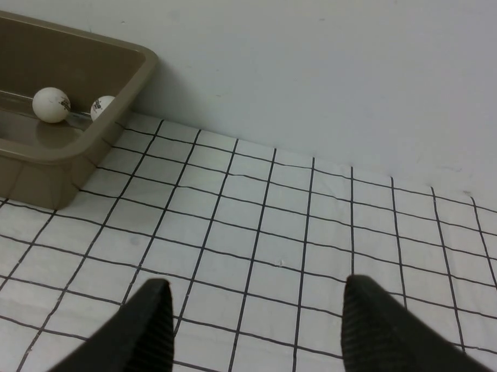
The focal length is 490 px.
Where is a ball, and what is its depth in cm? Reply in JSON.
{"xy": [50, 101], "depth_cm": 53.9}
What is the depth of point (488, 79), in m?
0.502
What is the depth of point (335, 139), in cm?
58.0
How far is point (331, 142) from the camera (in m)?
0.584
